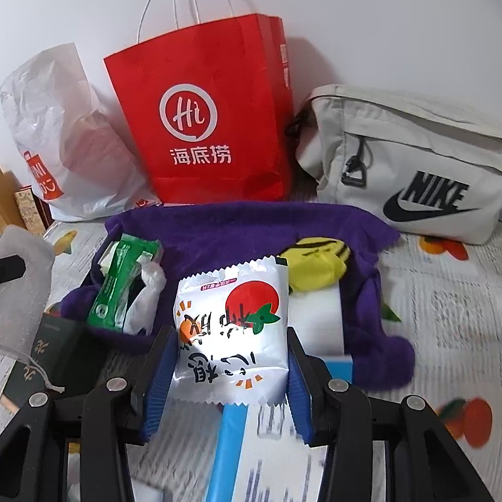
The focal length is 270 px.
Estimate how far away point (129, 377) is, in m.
0.078
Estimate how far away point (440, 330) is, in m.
0.215
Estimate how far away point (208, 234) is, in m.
0.369
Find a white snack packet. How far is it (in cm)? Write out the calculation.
Position in the image: (233, 330)
Edges: (230, 266), (230, 404)
Span in pixels = 404 - 266 = 138 px
Physical span ≈ 5.9 cm
Distance = focal length · physical span / span in pixels = 270 · 5.9 / 138 = 11.5 cm
